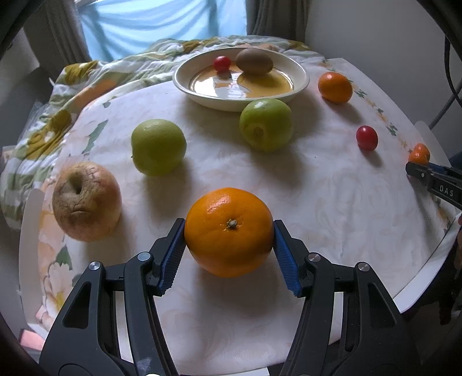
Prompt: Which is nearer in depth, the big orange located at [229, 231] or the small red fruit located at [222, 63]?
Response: the big orange

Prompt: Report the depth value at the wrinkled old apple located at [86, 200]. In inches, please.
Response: 3.9 inches

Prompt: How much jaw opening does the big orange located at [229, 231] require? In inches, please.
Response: 2.1 inches

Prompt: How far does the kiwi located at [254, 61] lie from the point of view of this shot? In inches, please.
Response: 9.0 inches

